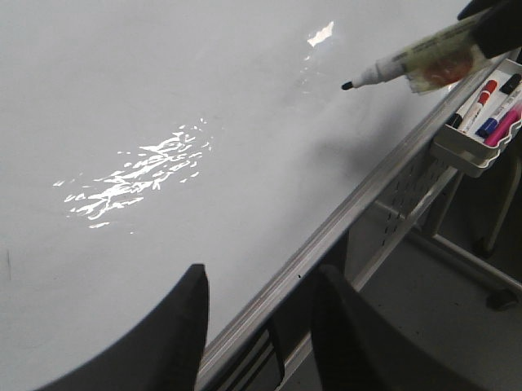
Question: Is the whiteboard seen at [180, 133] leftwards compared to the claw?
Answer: Yes

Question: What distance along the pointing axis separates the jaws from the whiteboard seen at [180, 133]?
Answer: Roughly 0.173 metres ahead of the tips.

